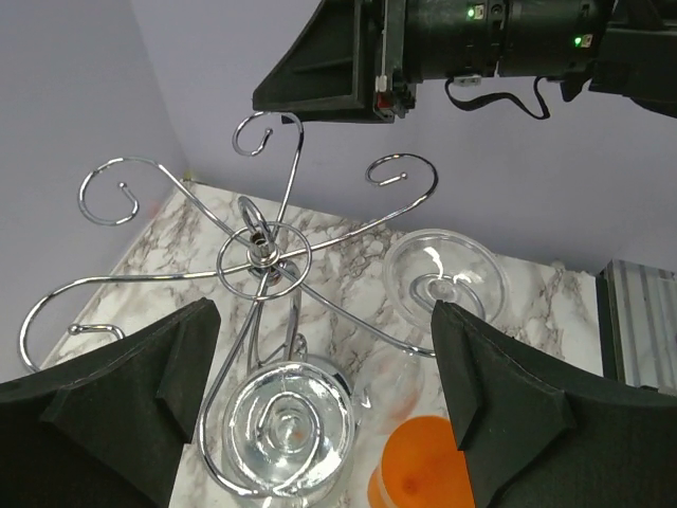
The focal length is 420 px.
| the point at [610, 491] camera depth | 5.7 cm |
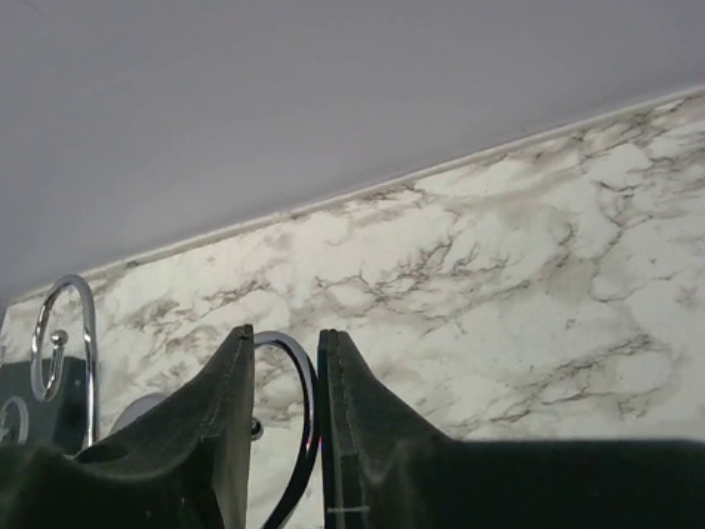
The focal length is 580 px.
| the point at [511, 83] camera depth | 47.5 cm |
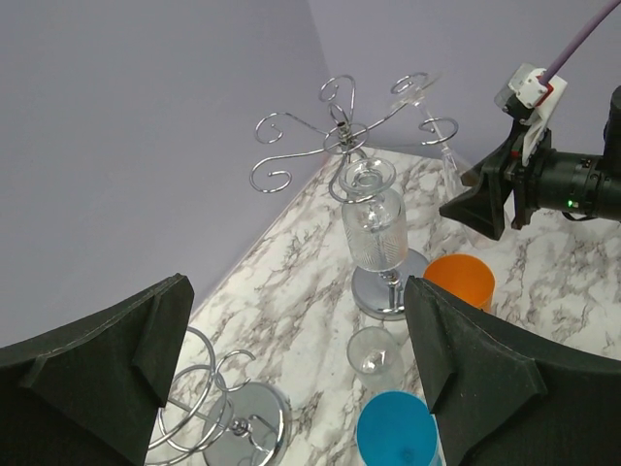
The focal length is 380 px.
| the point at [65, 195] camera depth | 55.9 cm |
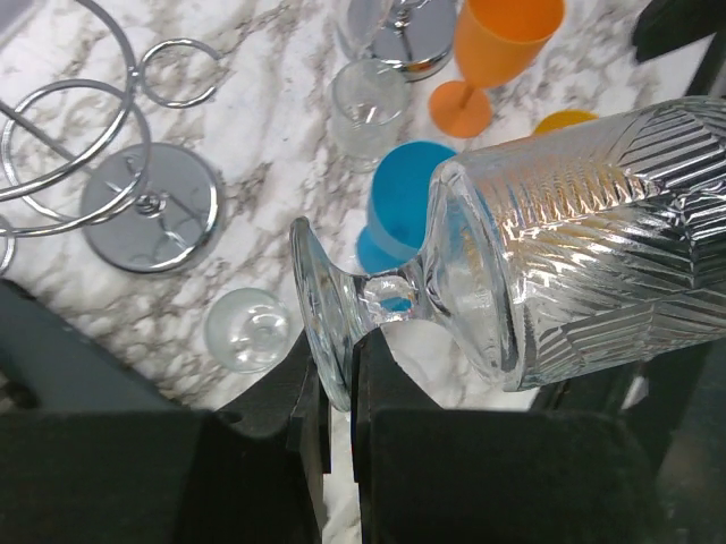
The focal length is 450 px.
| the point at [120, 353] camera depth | 44.5 cm |
